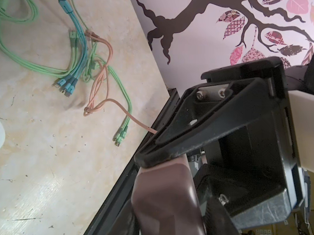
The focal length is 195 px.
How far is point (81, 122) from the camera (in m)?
0.374
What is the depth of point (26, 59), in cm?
30.8
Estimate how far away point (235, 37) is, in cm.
68.1
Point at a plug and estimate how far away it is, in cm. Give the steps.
Position in the image: (168, 216)
Edge pixels: (140, 230), (201, 213)
Span in pixels = √((201 - 140)² + (230 - 213)²) = 63 px
Physical span ≈ 2.6 cm
Depth = focal length × physical span / span in pixels = 195 × 2.6 / 63 = 8.0 cm
